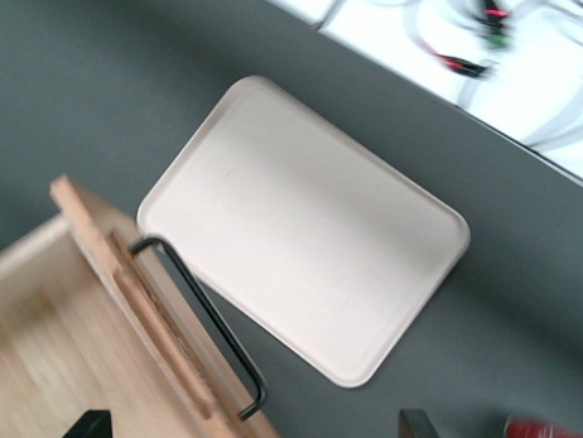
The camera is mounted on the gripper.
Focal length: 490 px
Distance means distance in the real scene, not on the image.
What distance is there between the spot at pixel [521, 201] and the spot at pixel [338, 216]? Answer in a sentence.
The direct distance between the spot at pixel [521, 201] and the spot at pixel [338, 216] works out to 23.8 centimetres.

Identify whichever of the spot at pixel [37, 239] and the spot at pixel [287, 135] lies farther from the camera. Answer in a sentence.
Of the spot at pixel [37, 239] and the spot at pixel [287, 135], the one farther from the camera is the spot at pixel [287, 135].

At which pixel can you see any tray, and how far away, in cm?
[307, 229], 64.5 centimetres

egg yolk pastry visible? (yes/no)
no

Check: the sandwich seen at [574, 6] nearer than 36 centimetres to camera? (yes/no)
No sandwich in view, so I can't say.

